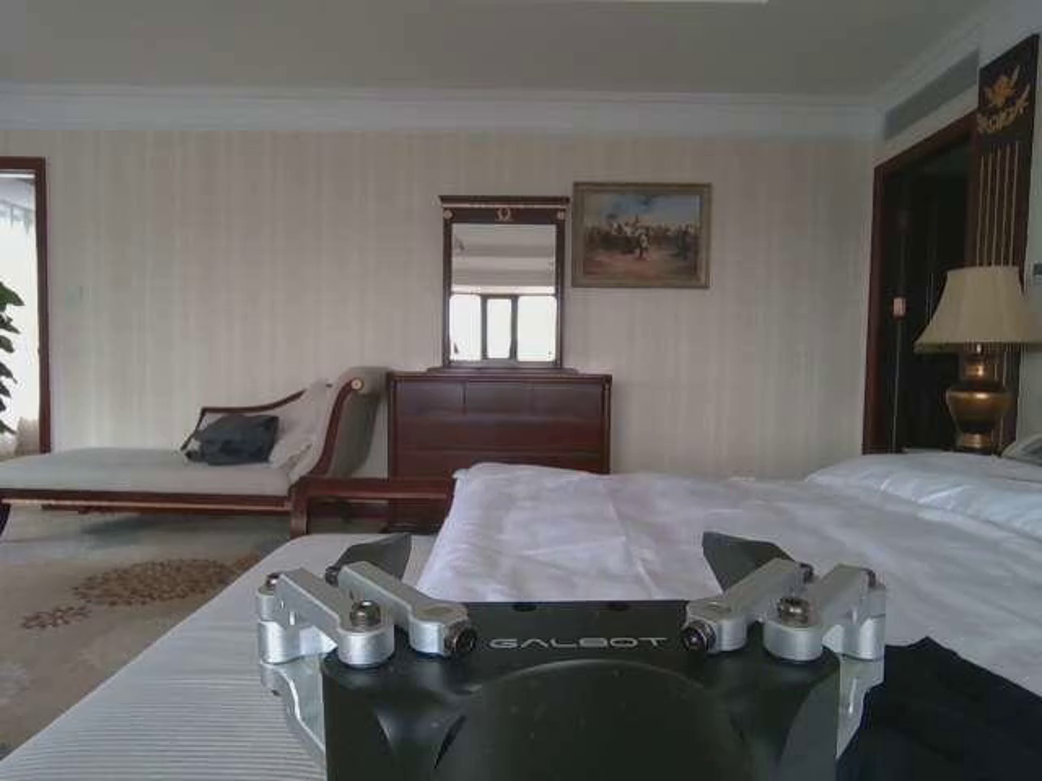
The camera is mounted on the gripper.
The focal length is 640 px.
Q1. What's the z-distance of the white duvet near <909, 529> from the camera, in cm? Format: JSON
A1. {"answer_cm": 114.2}

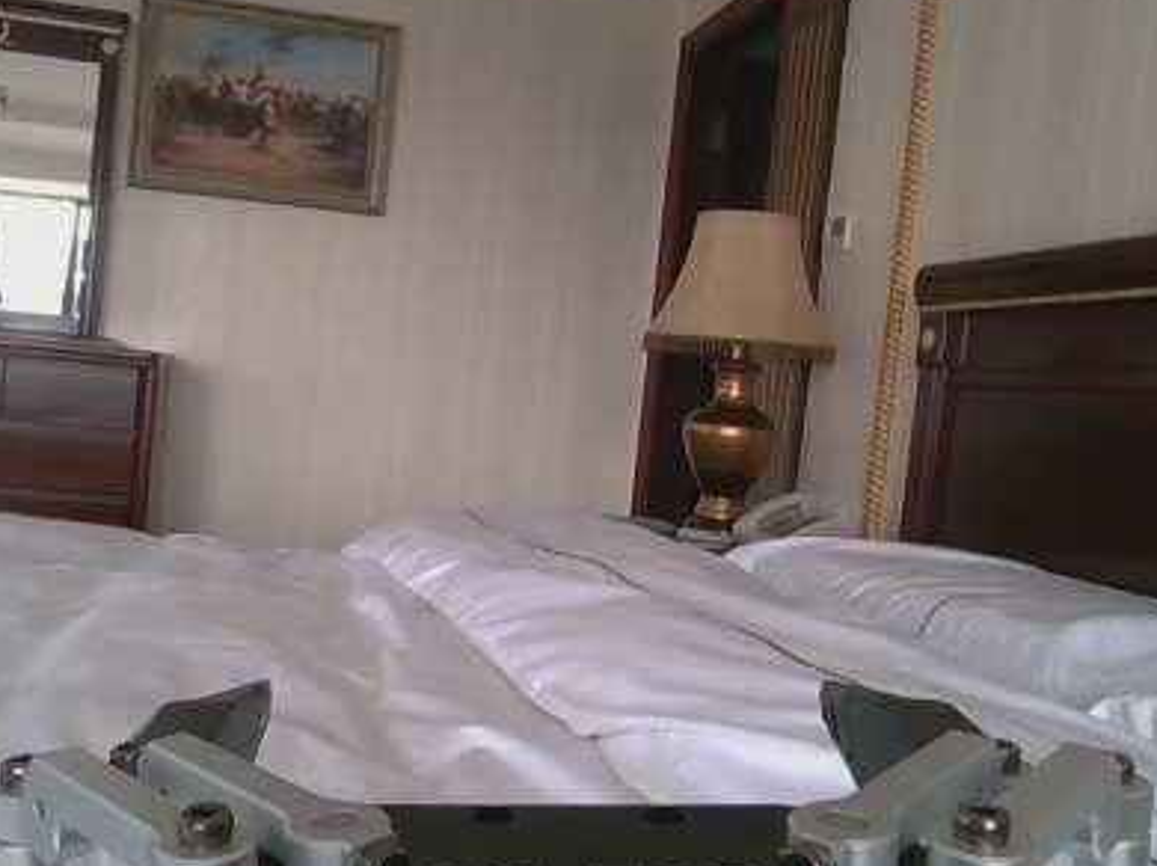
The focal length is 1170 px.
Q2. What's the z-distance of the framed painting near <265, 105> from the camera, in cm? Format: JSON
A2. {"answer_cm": 365.1}

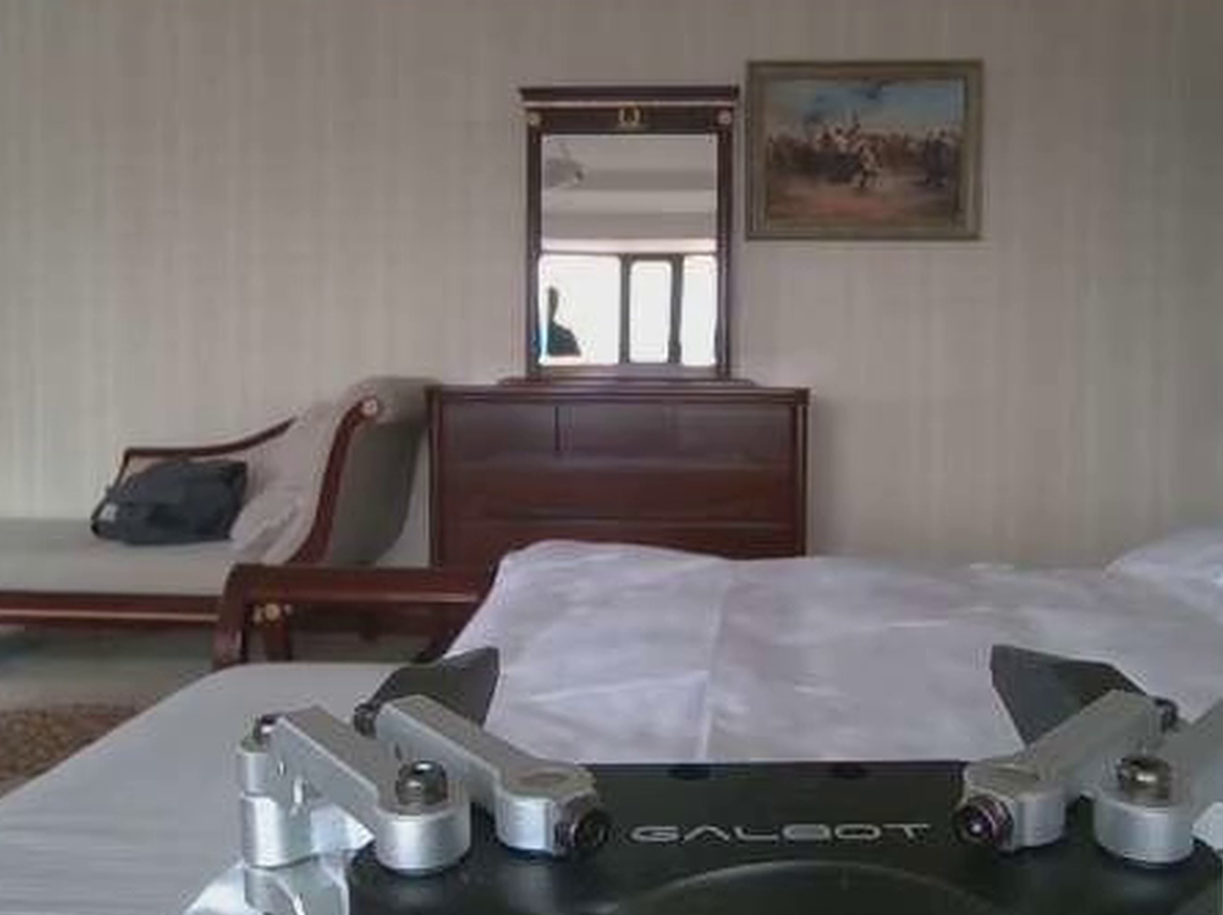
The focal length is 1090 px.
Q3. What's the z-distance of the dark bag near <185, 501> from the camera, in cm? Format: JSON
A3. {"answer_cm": 324.8}

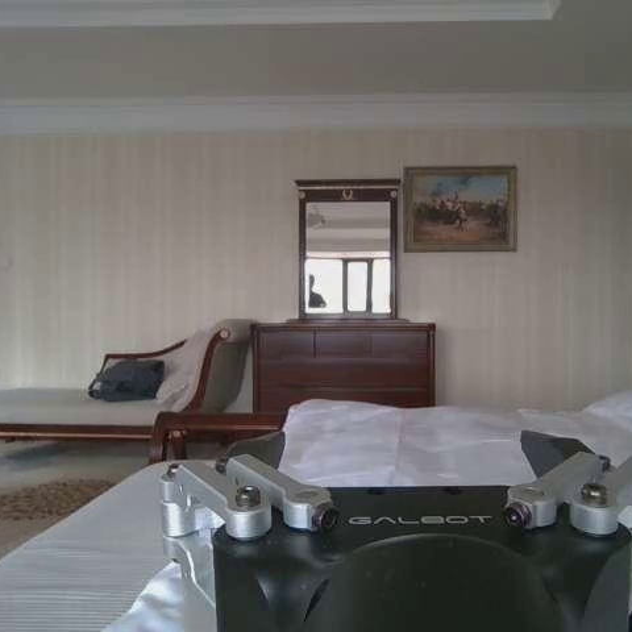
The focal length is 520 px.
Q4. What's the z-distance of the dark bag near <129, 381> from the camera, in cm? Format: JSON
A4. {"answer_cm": 320.1}

